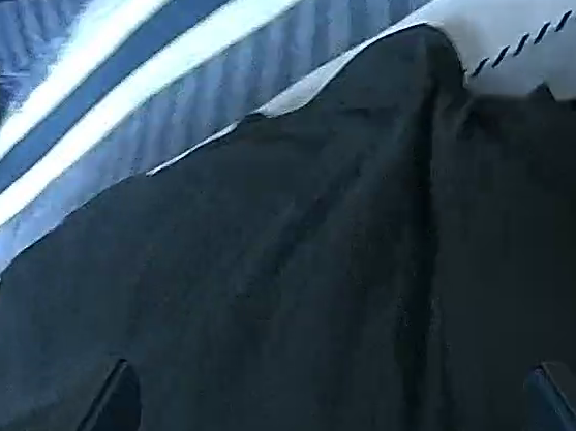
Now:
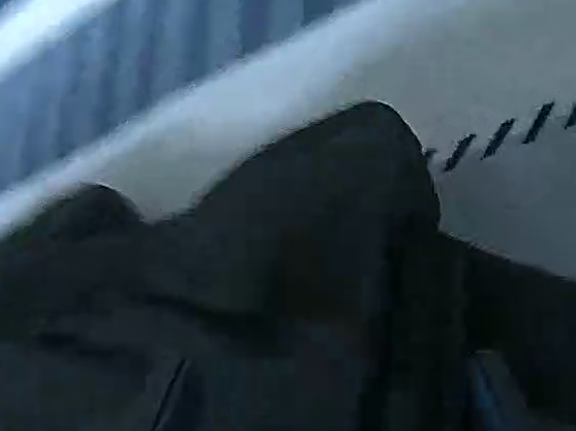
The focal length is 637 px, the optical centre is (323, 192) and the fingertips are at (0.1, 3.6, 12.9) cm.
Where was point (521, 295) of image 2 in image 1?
[508, 109]
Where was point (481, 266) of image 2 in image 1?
[483, 100]
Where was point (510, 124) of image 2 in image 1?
[506, 49]
